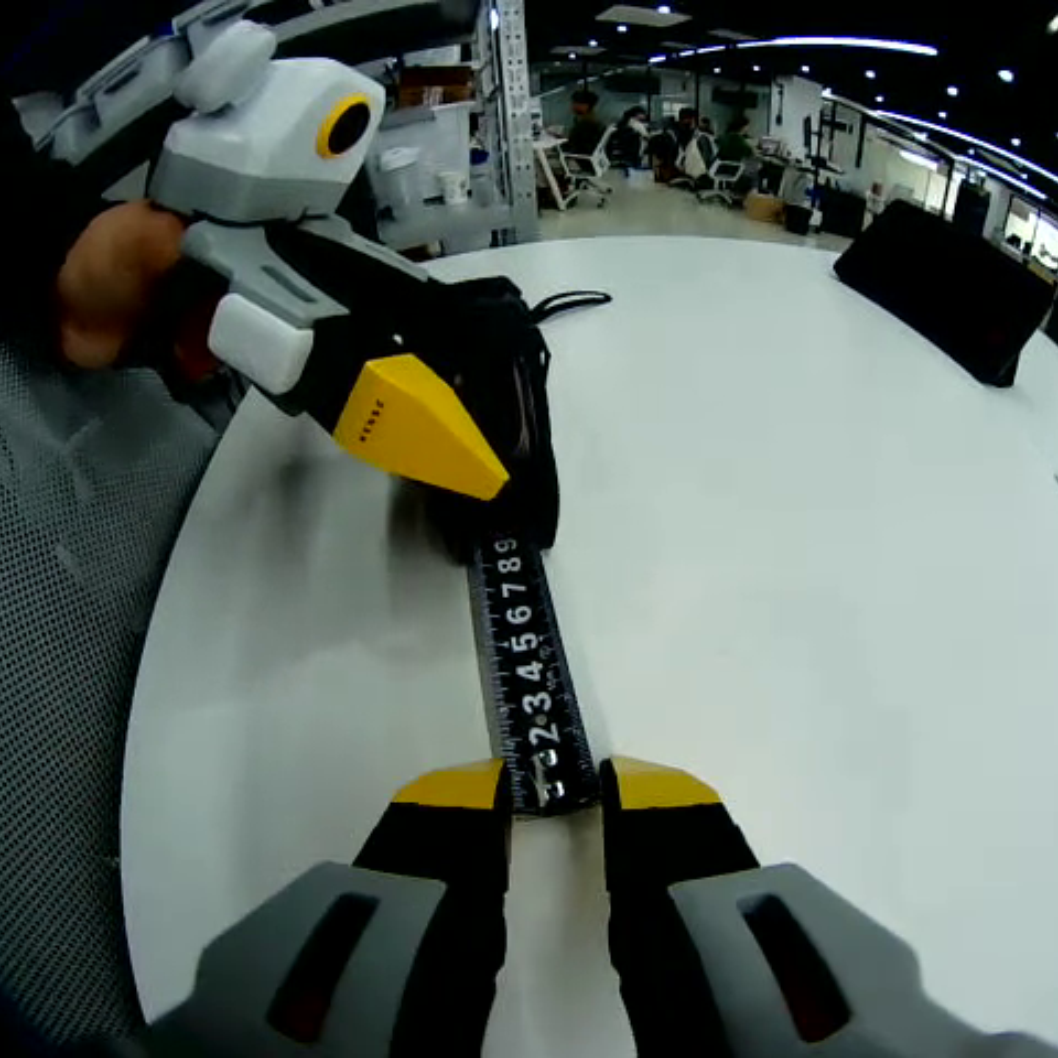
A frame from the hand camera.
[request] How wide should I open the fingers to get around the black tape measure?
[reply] 0.024m
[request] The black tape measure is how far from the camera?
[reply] 0.116m
